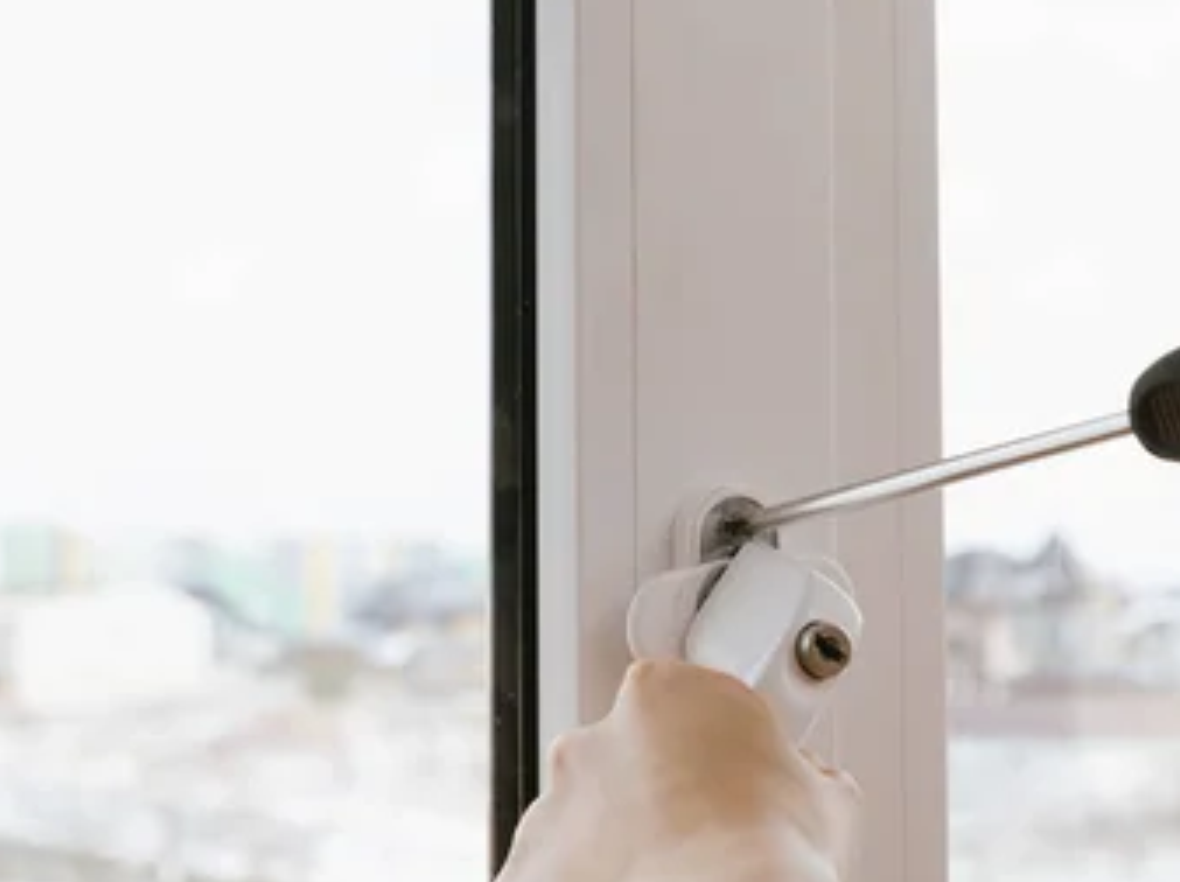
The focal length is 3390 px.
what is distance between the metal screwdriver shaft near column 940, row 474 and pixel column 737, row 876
Looks like 11.2 cm.
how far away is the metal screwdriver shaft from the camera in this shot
Approximately 79.8 cm.
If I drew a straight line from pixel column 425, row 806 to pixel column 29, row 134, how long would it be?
Roughly 20.0 cm in a straight line.
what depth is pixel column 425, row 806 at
89.1 cm or so.
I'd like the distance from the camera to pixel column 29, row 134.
Close to 83.2 cm.
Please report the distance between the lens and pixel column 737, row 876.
Somewhere near 74.9 cm.
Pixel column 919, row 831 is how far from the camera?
Roughly 96.0 cm.
